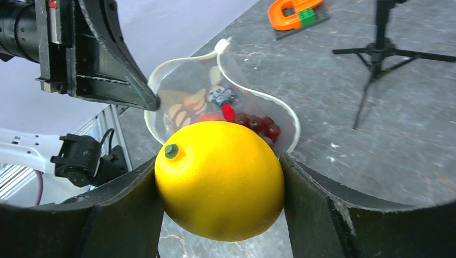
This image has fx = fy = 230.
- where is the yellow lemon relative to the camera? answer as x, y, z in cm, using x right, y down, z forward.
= (-0.3, 2.3, 9.8)
